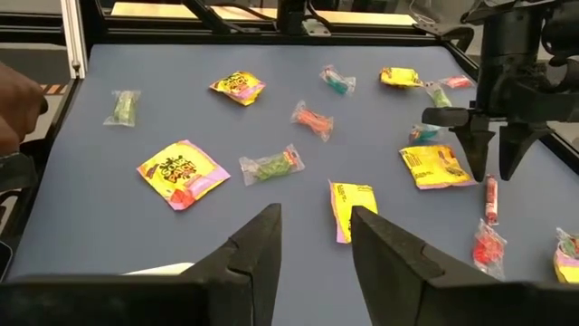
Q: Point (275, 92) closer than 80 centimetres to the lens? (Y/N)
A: Y
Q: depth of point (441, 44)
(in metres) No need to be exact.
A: Estimated at 0.68 metres.
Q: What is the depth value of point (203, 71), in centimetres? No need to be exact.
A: Approximately 49 centimetres.
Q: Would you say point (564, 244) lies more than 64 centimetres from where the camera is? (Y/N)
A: N
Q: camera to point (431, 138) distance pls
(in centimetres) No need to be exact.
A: It's roughly 45 centimetres from the lens.
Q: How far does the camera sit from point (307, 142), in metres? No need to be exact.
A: Approximately 0.41 metres.
